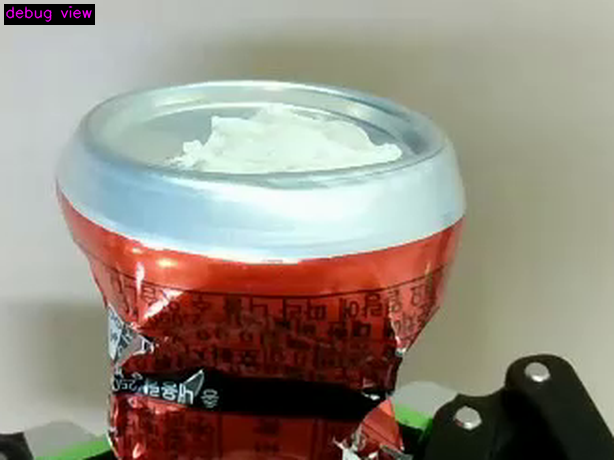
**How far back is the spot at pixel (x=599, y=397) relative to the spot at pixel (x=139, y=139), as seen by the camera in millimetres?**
68 millimetres.

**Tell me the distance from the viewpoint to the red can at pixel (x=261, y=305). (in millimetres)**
92 millimetres.

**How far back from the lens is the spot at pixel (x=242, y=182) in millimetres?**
89 millimetres.

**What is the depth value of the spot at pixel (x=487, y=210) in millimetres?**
158 millimetres.

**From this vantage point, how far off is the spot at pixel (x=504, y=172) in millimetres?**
156 millimetres.

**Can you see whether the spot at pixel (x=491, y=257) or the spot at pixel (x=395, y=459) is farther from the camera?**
The spot at pixel (x=491, y=257).

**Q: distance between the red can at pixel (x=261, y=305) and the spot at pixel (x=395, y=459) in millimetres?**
33 millimetres.

